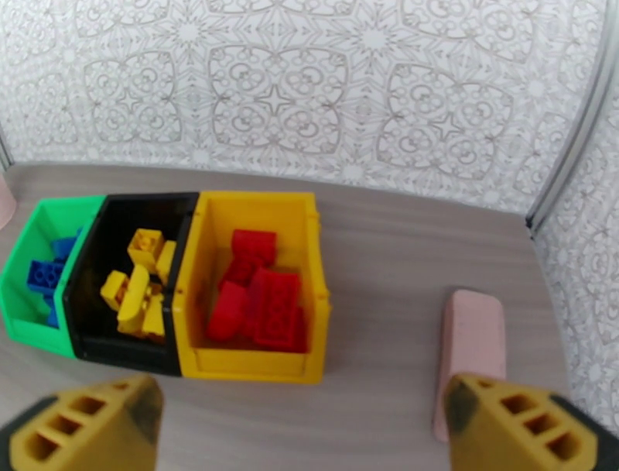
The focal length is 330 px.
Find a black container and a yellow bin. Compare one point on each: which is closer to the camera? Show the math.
Black container: at (97, 341), depth ≈ 23.5 cm
Yellow bin: at (288, 214), depth ≈ 33.9 cm
Depths: 23.5 < 33.9
Closer: black container
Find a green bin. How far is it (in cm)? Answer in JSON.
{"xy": [56, 218], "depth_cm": 31.8}
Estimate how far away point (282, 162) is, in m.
0.489
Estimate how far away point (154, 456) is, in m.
0.077
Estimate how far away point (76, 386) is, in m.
0.241
